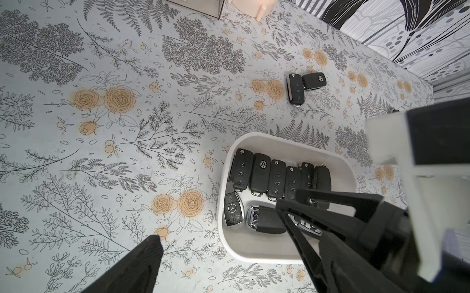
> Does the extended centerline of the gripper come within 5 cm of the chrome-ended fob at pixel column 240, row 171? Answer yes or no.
no
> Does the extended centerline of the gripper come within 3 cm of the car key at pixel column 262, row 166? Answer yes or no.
no
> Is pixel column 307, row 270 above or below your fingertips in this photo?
In the photo, pixel column 307, row 270 is below the fingertips.
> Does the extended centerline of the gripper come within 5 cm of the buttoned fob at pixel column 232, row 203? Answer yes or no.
no
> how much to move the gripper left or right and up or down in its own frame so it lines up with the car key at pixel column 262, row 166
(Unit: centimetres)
To line the gripper up with the car key at pixel column 262, row 166 in its own frame, it should move 4.3 cm to the right and 7.1 cm down.
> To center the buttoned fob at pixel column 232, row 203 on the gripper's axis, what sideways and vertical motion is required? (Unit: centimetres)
The alignment correction needed for the buttoned fob at pixel column 232, row 203 in the gripper's frame is 0.8 cm to the left and 10.4 cm down.
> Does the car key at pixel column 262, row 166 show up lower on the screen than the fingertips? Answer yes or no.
No.
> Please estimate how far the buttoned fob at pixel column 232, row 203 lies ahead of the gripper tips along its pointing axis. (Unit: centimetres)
Looks like 13.4 cm.
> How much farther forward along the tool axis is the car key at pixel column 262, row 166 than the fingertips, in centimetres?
Approximately 18.4 cm.
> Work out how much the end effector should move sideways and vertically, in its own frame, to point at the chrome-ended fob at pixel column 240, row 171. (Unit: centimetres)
It's 0.5 cm to the right and 7.0 cm down in the gripper's frame.
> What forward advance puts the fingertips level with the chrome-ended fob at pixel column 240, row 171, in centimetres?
16.7 cm along the approach axis.
